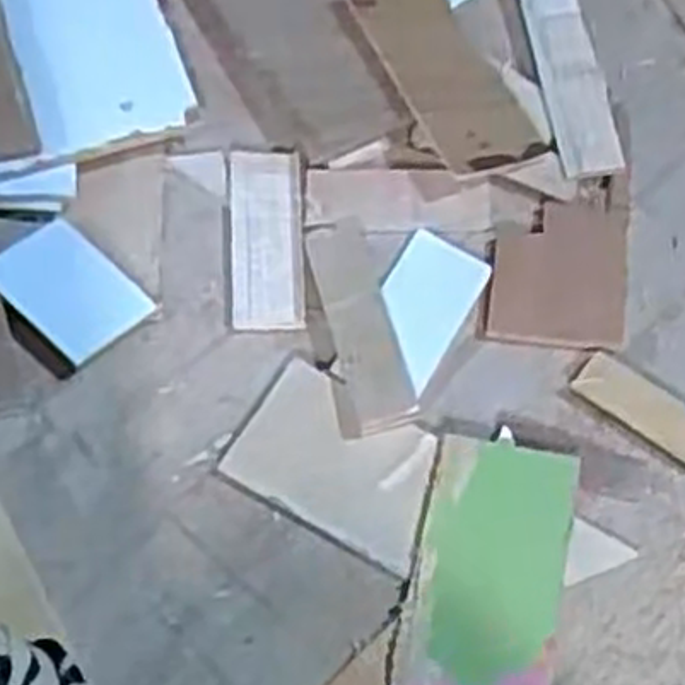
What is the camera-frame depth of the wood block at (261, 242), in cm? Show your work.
Opposite edges: (263, 153), (267, 333)
True span across the view ≈ 8.6 cm
Span in pixels = √((267 − 263)² + (333 − 153)²) = 180 px
Focal length ≈ 1180 px
Distance from the camera = focal length × true span ÷ span in pixels = 1180 × 8.6 ÷ 180 = 56.4 cm
